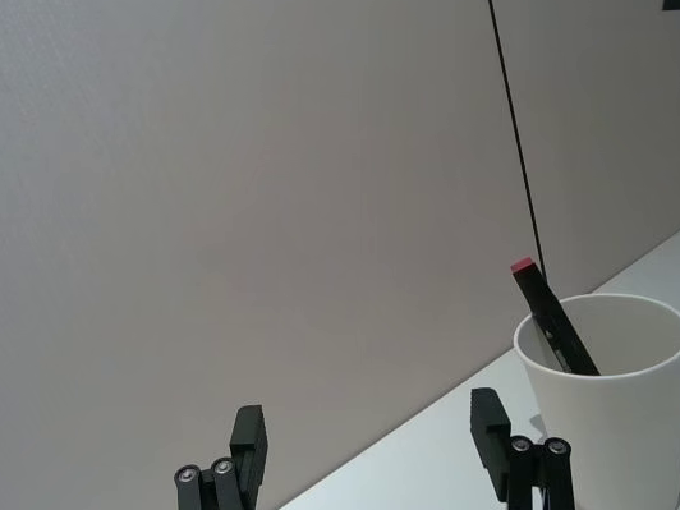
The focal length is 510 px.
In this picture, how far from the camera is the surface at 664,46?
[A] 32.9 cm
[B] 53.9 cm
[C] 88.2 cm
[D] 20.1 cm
B
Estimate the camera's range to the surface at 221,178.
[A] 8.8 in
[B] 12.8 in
B
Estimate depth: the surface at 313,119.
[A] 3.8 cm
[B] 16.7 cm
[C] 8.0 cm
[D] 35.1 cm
D
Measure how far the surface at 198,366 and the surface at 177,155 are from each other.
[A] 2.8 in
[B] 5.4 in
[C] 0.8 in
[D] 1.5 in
B
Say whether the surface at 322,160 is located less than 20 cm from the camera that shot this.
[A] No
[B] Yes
A
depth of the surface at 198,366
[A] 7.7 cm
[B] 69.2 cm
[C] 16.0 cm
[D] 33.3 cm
D
